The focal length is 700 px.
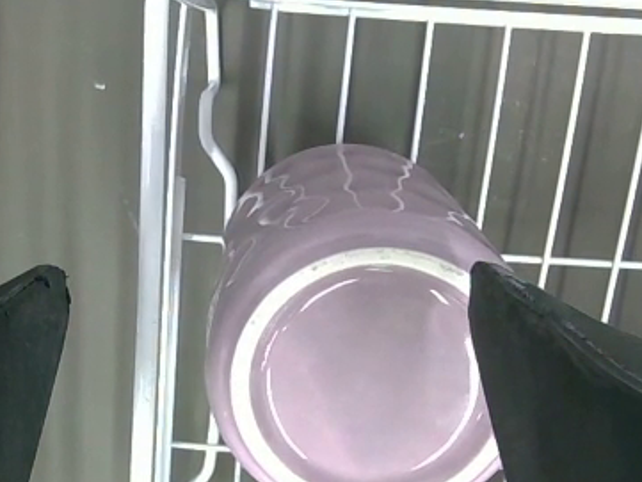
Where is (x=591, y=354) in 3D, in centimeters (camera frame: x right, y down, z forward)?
(3.6, 1.5, 9.8)

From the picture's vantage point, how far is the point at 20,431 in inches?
4.79

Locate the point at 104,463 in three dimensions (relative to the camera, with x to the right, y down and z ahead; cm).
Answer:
(-10.0, 10.2, 32.0)

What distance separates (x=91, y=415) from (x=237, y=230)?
15.0cm

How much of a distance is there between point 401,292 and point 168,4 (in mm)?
83

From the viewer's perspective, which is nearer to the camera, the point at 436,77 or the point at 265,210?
the point at 265,210

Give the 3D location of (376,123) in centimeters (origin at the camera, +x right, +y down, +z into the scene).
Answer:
(2.2, -4.8, 28.3)

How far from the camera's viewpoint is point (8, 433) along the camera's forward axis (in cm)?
11.6

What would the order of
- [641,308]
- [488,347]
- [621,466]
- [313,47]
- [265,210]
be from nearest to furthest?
[621,466] → [488,347] → [265,210] → [313,47] → [641,308]

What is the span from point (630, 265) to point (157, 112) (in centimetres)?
23.8

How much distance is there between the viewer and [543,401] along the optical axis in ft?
0.369

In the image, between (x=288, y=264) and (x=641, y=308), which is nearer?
(x=288, y=264)

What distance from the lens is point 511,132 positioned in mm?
288

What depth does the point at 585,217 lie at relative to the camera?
0.301 metres

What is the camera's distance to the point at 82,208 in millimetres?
285

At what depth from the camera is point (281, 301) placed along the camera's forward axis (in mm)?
165

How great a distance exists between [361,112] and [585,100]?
0.091 m

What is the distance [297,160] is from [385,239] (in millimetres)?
77

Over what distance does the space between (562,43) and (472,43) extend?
0.036 meters

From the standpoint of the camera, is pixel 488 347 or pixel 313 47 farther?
pixel 313 47

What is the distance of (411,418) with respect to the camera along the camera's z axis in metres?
0.174

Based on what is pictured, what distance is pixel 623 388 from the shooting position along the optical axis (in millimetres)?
87

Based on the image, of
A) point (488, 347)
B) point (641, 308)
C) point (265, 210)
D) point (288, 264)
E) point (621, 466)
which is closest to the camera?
point (621, 466)
